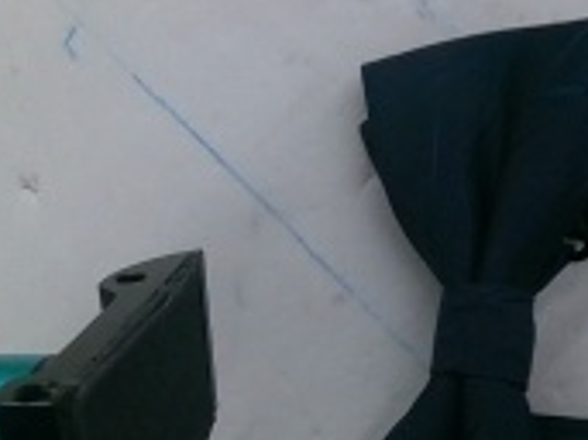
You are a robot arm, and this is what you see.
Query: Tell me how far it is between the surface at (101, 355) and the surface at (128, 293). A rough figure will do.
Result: Approximately 2 centimetres
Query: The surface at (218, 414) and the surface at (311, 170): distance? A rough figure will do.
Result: Approximately 5 centimetres
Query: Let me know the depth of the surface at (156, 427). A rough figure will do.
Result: Approximately 9 centimetres
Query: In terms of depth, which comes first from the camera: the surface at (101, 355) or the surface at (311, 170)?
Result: The surface at (101, 355)
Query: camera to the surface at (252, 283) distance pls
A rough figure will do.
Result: Approximately 15 centimetres
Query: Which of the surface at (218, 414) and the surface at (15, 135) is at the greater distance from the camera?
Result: The surface at (15, 135)
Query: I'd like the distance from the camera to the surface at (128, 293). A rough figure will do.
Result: Approximately 9 centimetres
